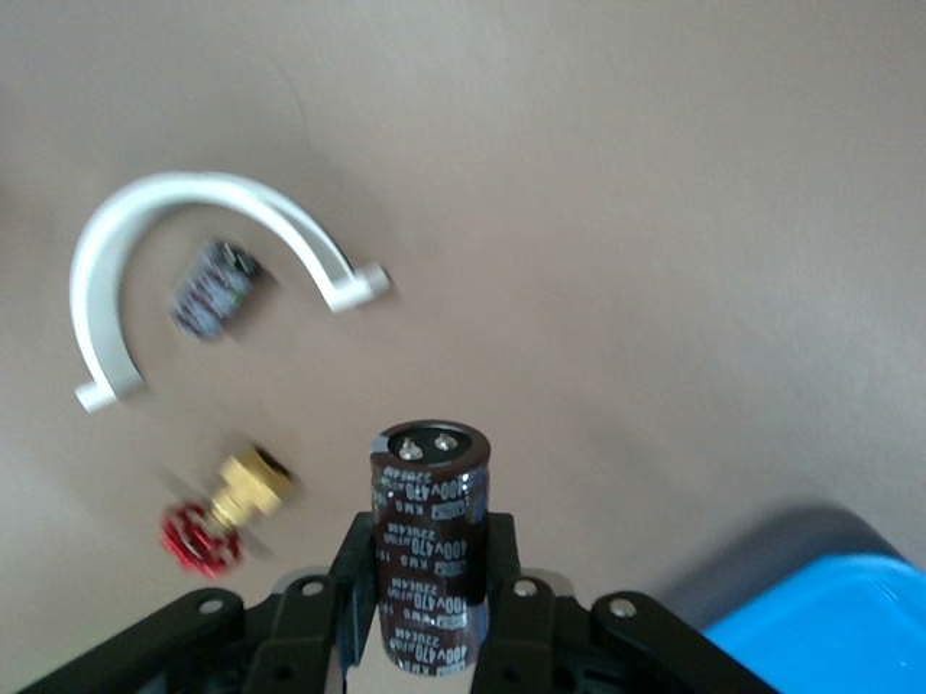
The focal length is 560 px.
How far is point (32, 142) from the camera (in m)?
0.304
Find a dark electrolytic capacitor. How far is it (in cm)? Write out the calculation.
Pixel: (428, 548)
Endpoints: (375, 547), (486, 547)
Size in the image = 486 - 375 = 111 px
True size: about 2.8 cm
Distance = focal length * true size / size in the image = 560 * 2.8 / 111 = 14.1 cm
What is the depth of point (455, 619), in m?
0.139
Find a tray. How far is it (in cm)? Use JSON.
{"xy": [832, 622], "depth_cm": 31.6}
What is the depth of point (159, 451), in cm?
35.6
